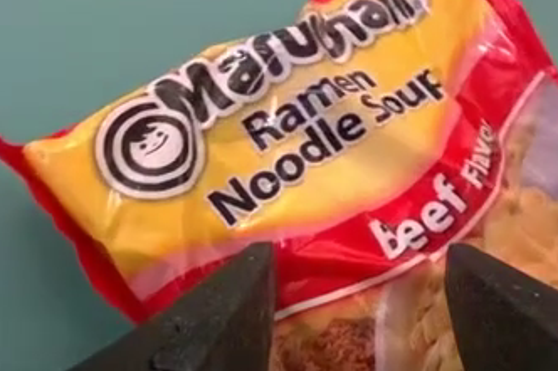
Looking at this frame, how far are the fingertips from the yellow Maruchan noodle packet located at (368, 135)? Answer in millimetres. 28
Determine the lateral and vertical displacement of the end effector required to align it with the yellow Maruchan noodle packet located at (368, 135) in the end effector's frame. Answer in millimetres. 2 to the right, 23 up
